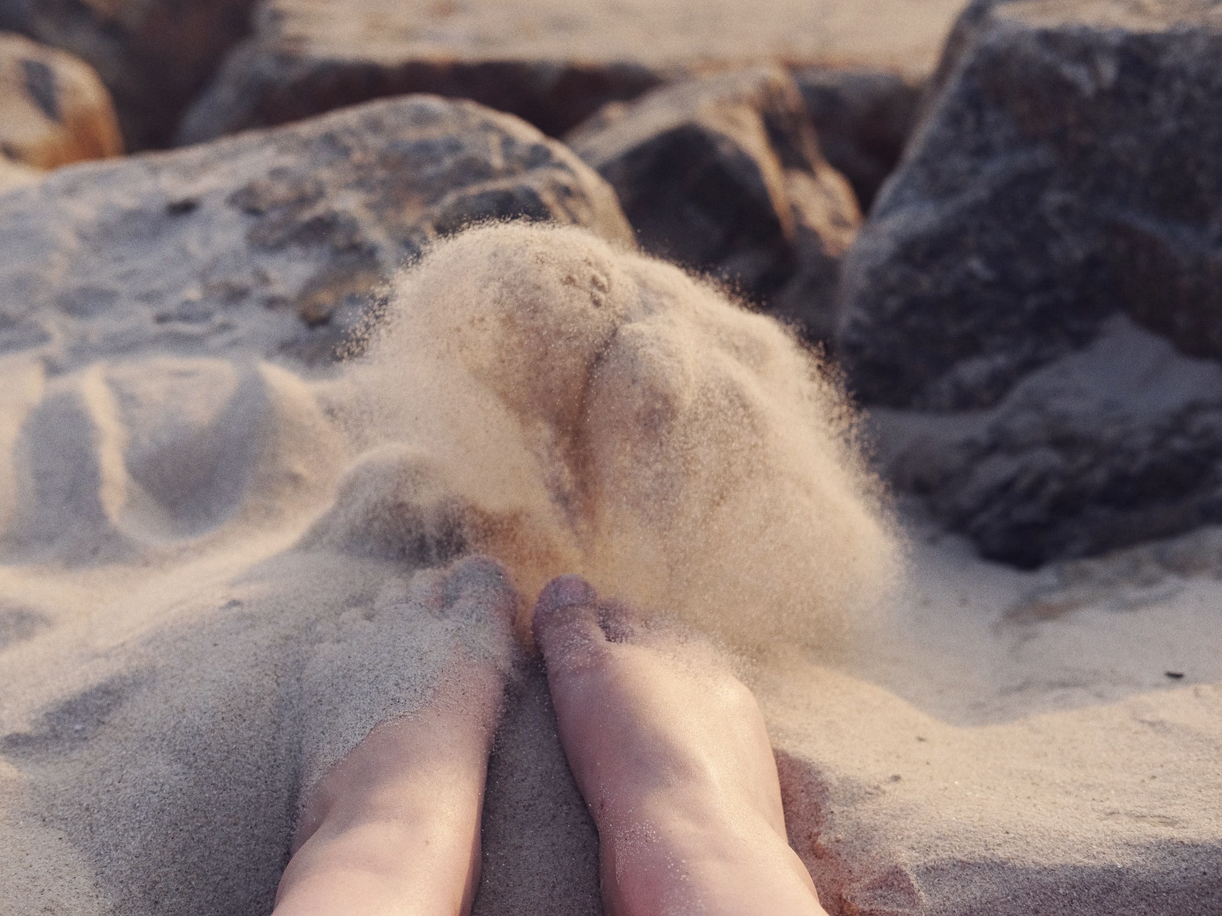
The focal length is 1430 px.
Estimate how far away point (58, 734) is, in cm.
104.4
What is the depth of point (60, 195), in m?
1.741
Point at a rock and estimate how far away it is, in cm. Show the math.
Position in the image: (732, 188)
Edges: (617, 103), (837, 273)
Apparent size = √((837 − 617)² + (273 − 103)²) = 278 px
Actual size ≈ 36.0 cm
Distance from the camera = focal length × actual size ÷ apparent size = 1430 × 36.0 ÷ 278 = 185.2 cm
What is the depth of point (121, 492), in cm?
136.9
